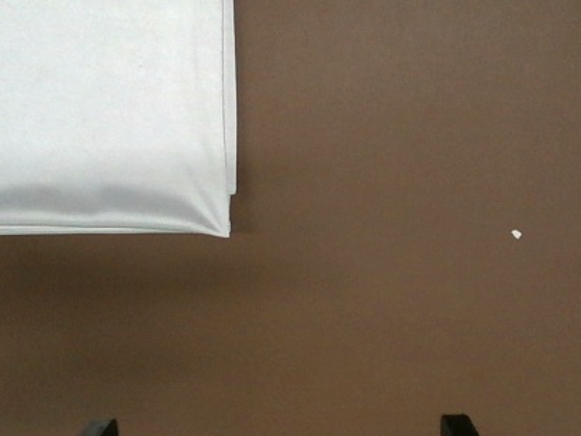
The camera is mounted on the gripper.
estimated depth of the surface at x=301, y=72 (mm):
502
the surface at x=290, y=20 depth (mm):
492
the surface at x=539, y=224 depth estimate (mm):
528
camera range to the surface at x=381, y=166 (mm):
519
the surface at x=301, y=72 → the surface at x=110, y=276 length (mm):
274
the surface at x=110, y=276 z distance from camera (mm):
550
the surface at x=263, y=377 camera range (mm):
572
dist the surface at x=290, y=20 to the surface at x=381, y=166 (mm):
158
